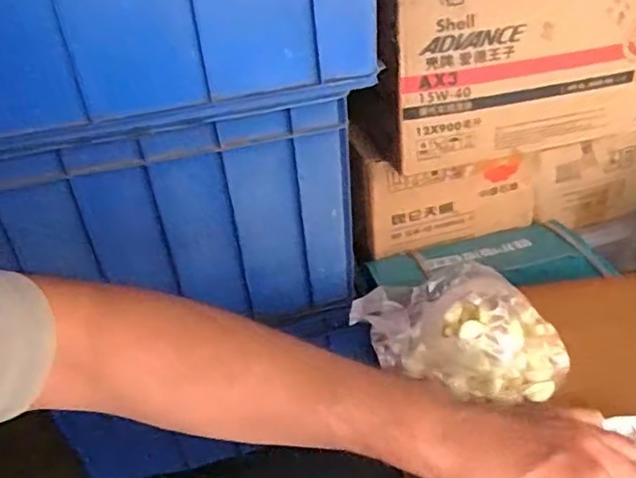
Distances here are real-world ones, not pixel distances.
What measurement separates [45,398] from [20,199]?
37.9 centimetres

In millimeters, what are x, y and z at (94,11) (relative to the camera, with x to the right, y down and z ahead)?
(-246, -250, 674)

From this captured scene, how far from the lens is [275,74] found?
728mm

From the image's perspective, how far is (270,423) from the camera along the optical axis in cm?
37.3

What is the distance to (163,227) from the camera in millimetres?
751

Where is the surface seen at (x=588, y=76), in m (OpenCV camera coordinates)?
(0.339, -0.205, 0.770)

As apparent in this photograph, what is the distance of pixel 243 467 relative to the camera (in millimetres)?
504

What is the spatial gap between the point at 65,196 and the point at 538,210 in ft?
2.32

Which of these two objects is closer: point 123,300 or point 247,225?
point 123,300

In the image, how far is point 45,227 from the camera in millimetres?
718

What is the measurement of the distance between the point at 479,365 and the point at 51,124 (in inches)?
19.60

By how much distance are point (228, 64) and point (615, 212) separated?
0.71m

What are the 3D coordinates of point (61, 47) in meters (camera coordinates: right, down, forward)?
(-0.277, -0.207, 0.662)

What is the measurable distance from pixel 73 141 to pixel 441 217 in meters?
0.53

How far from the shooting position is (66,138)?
0.66 metres

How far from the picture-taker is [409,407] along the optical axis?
362mm

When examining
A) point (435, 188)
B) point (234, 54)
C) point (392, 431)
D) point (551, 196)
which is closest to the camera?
point (392, 431)

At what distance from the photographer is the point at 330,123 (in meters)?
0.73

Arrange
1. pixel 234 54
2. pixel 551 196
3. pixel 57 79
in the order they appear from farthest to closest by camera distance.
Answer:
1. pixel 551 196
2. pixel 234 54
3. pixel 57 79

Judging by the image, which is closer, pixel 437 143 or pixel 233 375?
pixel 233 375

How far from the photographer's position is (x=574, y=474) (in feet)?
1.12

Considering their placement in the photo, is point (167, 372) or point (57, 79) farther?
point (57, 79)

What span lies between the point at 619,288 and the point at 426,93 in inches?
12.27
